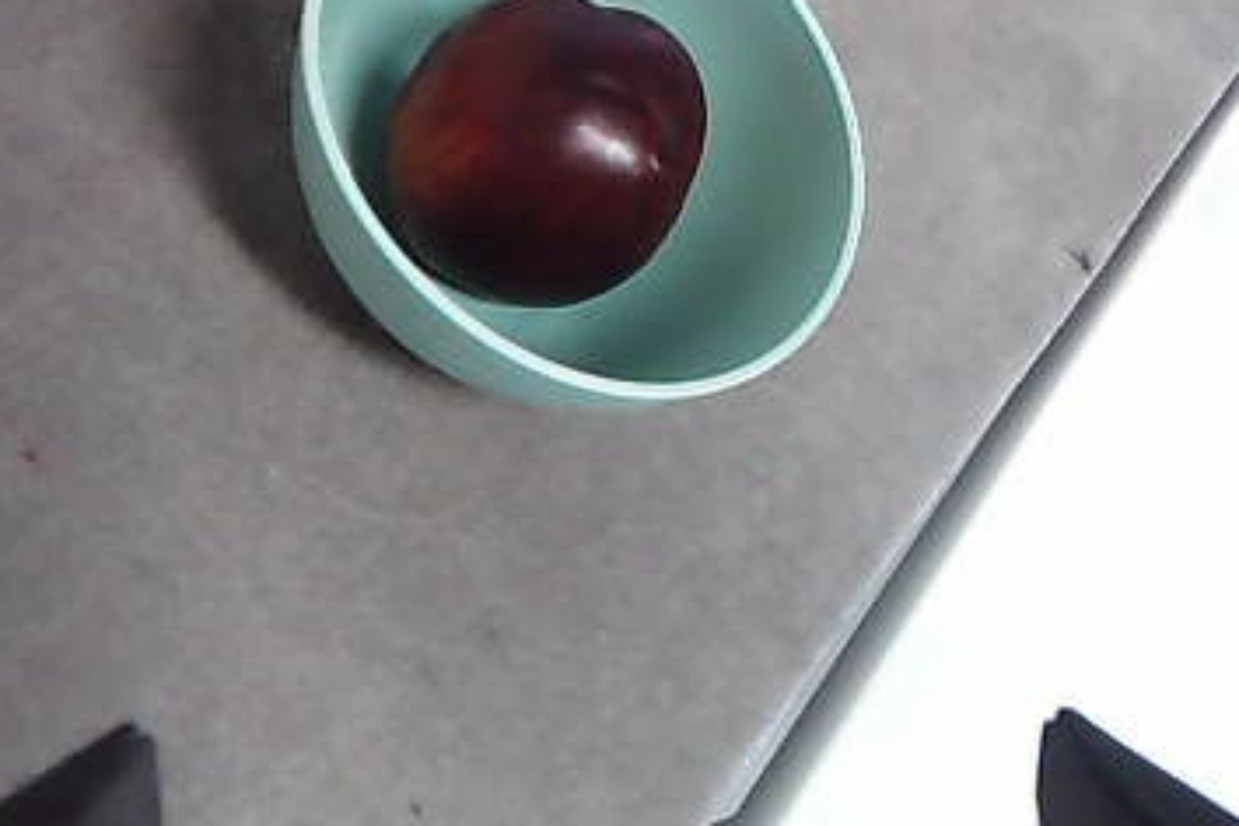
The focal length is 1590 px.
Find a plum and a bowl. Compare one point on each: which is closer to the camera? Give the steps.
Plum: at (547, 145), depth: about 29.7 cm
Bowl: at (771, 288), depth: about 32.9 cm
Comparison: 29.7 < 32.9
Answer: plum
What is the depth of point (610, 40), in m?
0.302
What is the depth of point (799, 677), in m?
0.351
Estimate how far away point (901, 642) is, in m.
0.366
